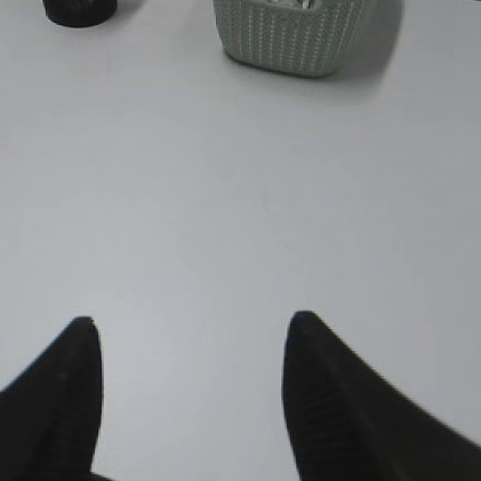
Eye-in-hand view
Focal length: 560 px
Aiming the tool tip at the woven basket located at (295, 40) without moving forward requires 0.096 m right and 0.029 m up.
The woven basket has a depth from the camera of 0.493 m.
